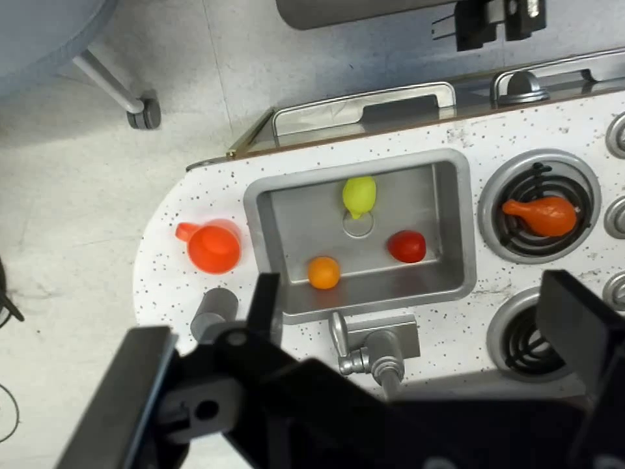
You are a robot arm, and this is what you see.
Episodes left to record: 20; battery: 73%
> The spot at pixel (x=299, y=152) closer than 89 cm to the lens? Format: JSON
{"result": true}
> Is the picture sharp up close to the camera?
No, the nearest parts are blurry.
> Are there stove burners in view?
Yes, on the right.
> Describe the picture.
A toy-like kitchen counter seen from above has a grey sink holding yellow, red and orange items, an orange cup to its left, and coil burners on the right, one with an orange object on it.
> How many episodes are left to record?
There are 20 episodes left to record.
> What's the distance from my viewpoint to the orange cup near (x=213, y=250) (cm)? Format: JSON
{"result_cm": 50.0}
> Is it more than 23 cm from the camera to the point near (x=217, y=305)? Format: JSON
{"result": true}
